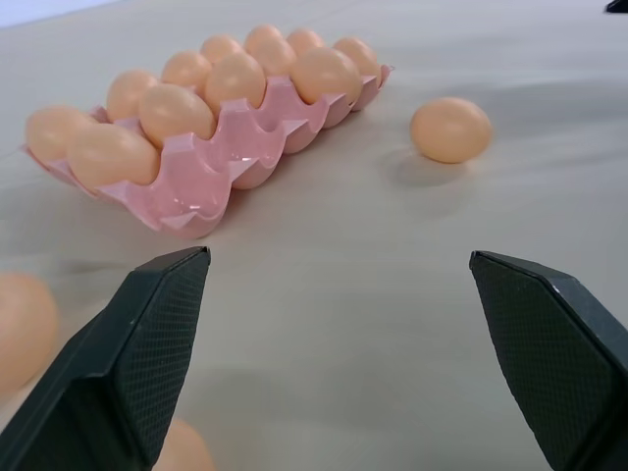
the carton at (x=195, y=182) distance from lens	0.197 metres.
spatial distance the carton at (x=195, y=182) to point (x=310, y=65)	0.117 metres.
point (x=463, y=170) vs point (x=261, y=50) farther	Point (x=261, y=50).
